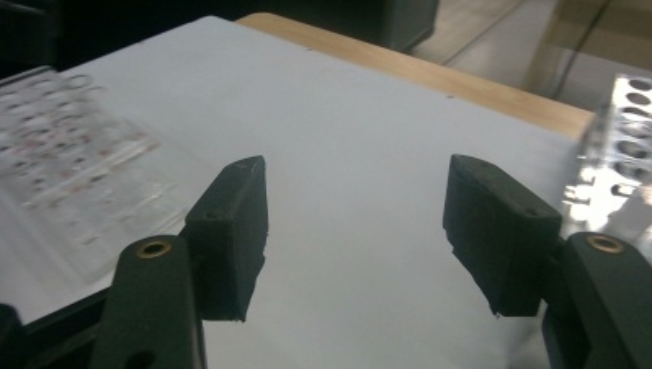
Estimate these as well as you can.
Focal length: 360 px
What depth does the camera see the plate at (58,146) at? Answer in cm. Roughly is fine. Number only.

23

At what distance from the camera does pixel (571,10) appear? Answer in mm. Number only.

1195

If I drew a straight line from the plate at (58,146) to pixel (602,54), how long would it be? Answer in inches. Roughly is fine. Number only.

60

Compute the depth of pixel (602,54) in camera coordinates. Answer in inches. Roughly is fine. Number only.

47

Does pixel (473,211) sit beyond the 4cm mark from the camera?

Yep.

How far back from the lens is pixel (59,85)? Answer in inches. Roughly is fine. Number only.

11

